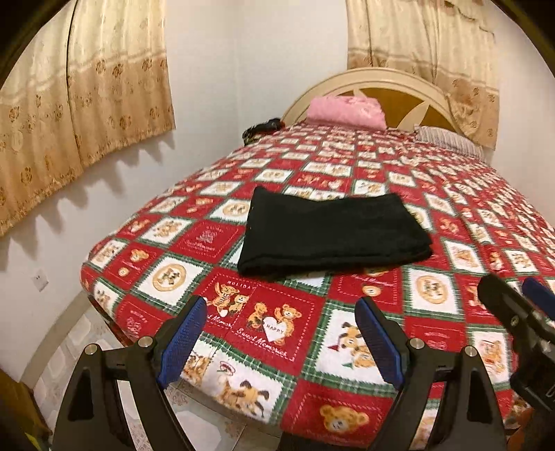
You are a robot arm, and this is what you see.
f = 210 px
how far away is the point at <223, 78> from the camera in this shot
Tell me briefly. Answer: Estimated at 1.476 metres.
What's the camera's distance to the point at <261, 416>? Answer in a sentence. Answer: It's roughly 0.143 metres from the lens.
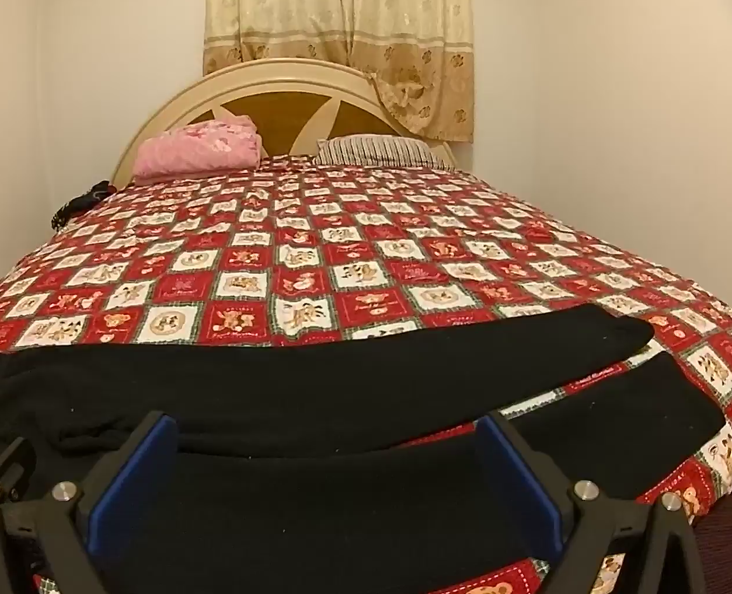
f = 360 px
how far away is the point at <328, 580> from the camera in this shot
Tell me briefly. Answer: Estimated at 0.143 metres.
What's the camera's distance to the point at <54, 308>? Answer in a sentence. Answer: It's roughly 0.384 metres from the lens.
